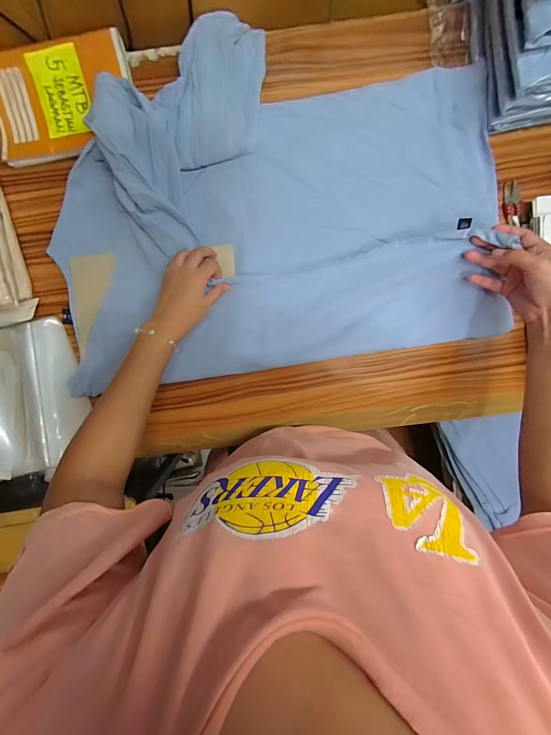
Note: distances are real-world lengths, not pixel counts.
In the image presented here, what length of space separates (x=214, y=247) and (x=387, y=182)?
281 mm

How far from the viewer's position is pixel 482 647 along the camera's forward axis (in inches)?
6.30

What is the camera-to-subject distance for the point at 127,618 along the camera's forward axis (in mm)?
171

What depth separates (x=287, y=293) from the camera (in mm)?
472

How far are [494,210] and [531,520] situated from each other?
0.432 m

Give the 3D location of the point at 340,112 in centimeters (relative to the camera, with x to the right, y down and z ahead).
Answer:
(9.6, -37.5, 44.5)

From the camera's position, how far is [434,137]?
1.465 feet

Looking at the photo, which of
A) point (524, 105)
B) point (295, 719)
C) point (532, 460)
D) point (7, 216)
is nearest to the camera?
point (295, 719)

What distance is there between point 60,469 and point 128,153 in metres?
0.419

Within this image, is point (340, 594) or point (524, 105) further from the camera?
point (524, 105)

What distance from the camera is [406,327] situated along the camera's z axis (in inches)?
18.76

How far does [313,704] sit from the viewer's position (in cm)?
13.9

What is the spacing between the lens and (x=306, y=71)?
44.9cm

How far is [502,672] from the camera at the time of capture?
0.499 feet

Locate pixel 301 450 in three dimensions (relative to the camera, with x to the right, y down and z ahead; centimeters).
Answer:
(3.1, 9.8, 36.7)

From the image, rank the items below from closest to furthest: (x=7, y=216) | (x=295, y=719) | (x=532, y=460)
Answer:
(x=295, y=719), (x=532, y=460), (x=7, y=216)

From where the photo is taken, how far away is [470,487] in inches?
35.11

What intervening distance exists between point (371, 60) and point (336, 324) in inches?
15.46

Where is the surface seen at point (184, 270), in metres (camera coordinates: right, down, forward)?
(-0.123, -0.133, 0.414)

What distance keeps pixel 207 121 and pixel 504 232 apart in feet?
1.428

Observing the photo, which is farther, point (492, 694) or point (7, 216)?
point (7, 216)

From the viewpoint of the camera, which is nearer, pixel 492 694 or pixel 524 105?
pixel 492 694

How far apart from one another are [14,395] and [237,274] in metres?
0.389
